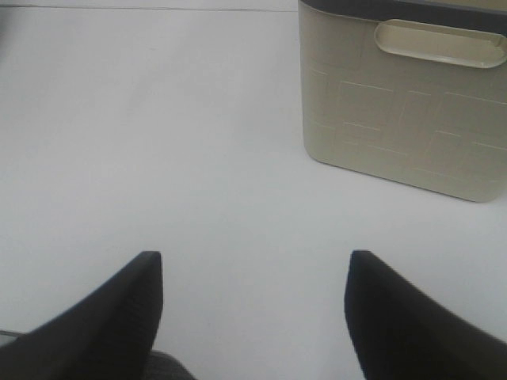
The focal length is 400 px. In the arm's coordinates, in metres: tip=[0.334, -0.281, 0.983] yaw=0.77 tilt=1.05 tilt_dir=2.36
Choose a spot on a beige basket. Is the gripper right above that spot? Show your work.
Beige basket: pixel (405, 103)
Going straight down, the gripper lands: below the image
Gap right in the image ≈ 0.130 m
Gap up in the image ≈ 0.211 m
Image right, in the arm's axes = (cos(yaw), sin(yaw)) = (cos(0.77), sin(0.77)) = (0.718, 0.696)
Image up, in the arm's axes = (-sin(yaw), cos(yaw)) = (-0.696, 0.718)
Move = gap right × image right + gap up × image up = 0.130 × (0.718, 0.696) + 0.211 × (-0.696, 0.718) = (-0.054, 0.242) m
New position = tip + move = (0.334, -0.281) + (-0.054, 0.242) = (0.280, -0.039) m
Length of the move = √((-0.054)² + 0.242²) = 0.248 m
Lined up (within 0.02 m)? 0.248 ≥ 0.02, so no
